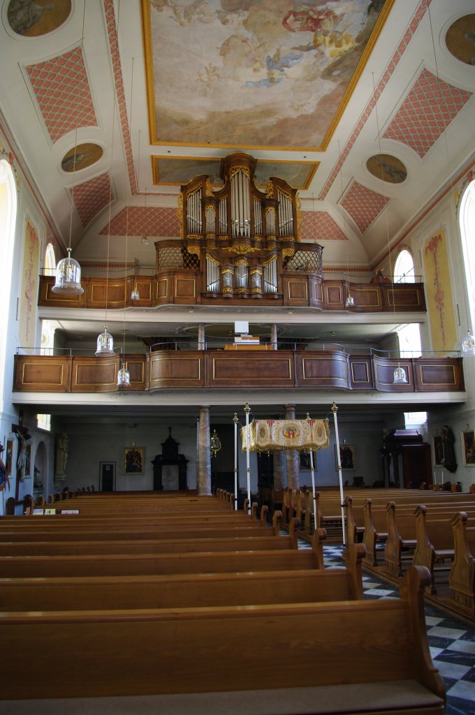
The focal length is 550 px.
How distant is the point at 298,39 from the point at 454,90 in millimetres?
4016

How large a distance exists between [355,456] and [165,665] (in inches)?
792

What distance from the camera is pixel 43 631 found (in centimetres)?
254

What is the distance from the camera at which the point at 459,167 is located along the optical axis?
15.1 metres

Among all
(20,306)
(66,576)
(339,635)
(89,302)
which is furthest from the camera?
(89,302)

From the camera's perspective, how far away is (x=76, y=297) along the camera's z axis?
55.9 ft

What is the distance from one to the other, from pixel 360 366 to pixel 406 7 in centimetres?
910

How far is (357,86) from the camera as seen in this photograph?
1461 cm

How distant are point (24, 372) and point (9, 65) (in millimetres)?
7422

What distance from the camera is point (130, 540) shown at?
559 cm

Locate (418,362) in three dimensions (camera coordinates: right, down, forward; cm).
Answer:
(543, 14, 1653)

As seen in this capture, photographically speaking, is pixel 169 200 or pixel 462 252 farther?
pixel 169 200

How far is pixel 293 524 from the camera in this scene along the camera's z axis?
4898 millimetres

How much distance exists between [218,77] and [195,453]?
42.8 ft

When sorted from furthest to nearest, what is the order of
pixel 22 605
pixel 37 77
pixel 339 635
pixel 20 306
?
1. pixel 20 306
2. pixel 37 77
3. pixel 22 605
4. pixel 339 635

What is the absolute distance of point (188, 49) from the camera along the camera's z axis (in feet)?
43.7

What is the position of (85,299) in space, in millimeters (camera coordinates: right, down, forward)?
(-4724, -1792, 17109)

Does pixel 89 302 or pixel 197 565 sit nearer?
pixel 197 565

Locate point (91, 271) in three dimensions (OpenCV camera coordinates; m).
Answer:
(-5.37, -3.14, 20.19)

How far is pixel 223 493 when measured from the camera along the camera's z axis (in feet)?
41.9

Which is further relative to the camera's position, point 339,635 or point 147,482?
point 147,482

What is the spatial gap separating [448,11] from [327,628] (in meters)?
13.4

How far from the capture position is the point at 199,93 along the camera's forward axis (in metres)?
14.8
